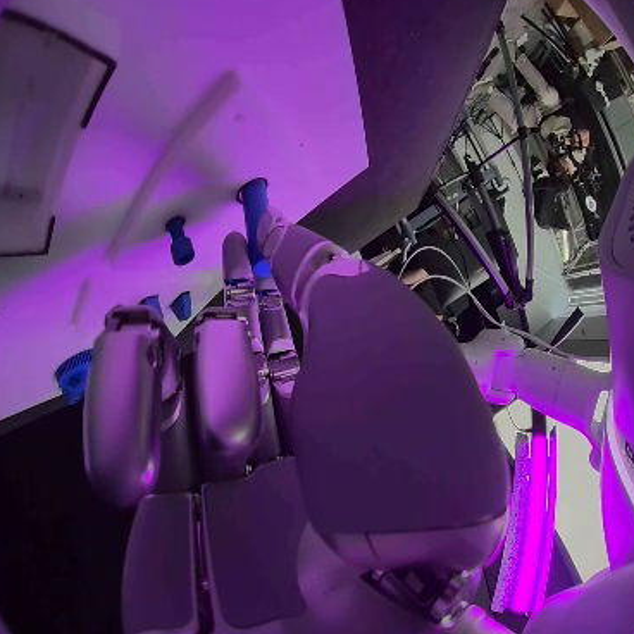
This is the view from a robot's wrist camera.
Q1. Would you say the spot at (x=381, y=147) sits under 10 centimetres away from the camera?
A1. No

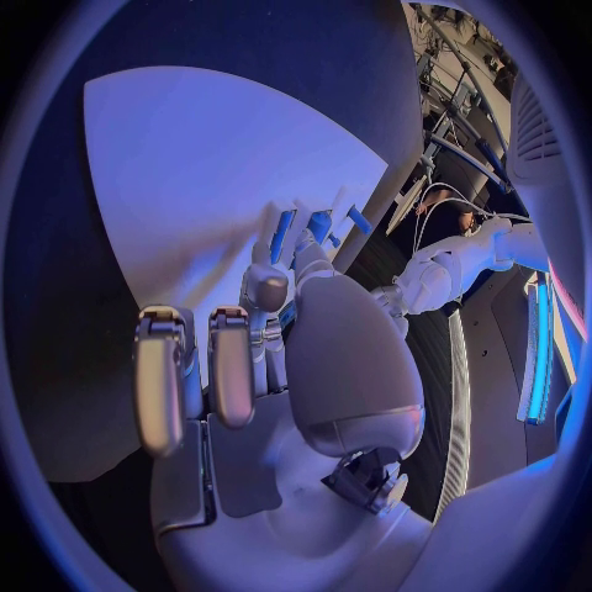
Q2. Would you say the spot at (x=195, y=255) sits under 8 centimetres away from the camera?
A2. No

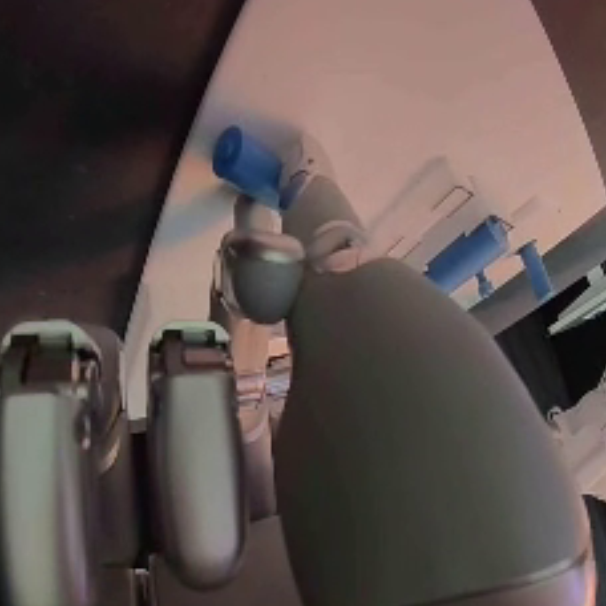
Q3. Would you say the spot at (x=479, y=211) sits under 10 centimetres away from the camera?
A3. No

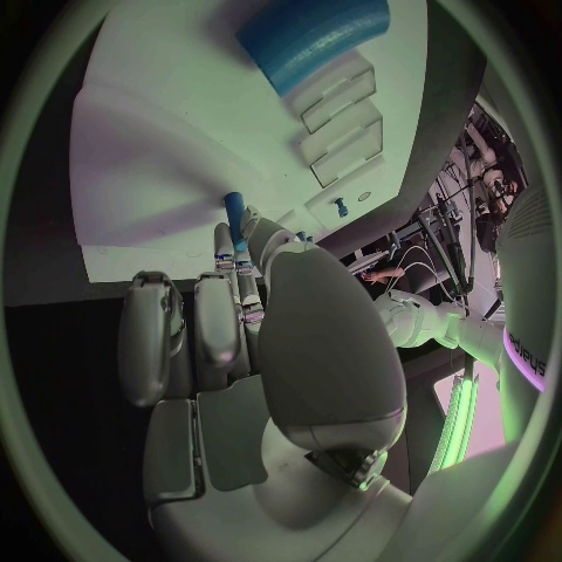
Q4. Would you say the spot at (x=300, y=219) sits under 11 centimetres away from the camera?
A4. No

